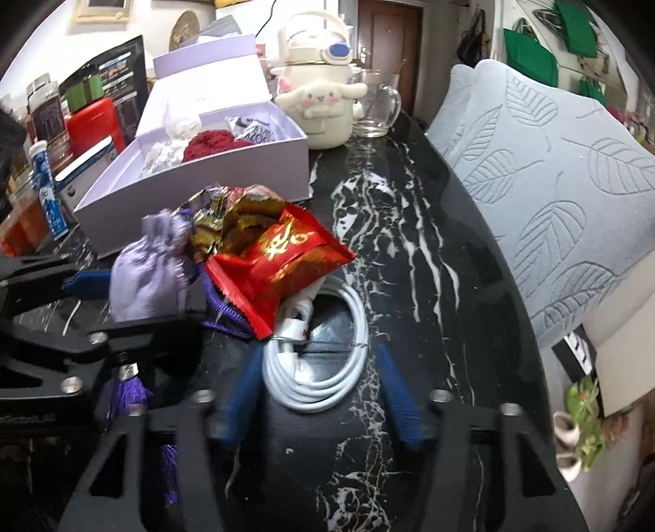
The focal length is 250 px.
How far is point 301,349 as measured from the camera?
5.07 inches

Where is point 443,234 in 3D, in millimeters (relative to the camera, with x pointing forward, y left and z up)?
(191, -100, 37)

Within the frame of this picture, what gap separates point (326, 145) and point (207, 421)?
0.308 meters

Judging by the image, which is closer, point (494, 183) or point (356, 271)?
point (356, 271)

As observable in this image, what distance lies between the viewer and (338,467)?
90 mm

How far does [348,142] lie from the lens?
31.7 centimetres

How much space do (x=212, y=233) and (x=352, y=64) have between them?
26.3 centimetres

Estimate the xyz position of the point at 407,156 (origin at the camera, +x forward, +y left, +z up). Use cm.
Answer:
(29.7, -11.4, 16.6)

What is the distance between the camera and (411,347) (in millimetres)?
129

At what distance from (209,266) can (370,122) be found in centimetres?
33.3

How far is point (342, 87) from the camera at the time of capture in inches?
8.45

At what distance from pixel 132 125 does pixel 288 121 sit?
383 mm

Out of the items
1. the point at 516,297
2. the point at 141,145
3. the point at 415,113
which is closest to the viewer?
the point at 516,297

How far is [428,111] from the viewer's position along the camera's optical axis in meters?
2.616

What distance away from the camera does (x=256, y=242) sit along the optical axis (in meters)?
0.126

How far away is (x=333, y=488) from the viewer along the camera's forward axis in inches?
3.28

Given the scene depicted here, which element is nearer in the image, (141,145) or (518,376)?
(518,376)
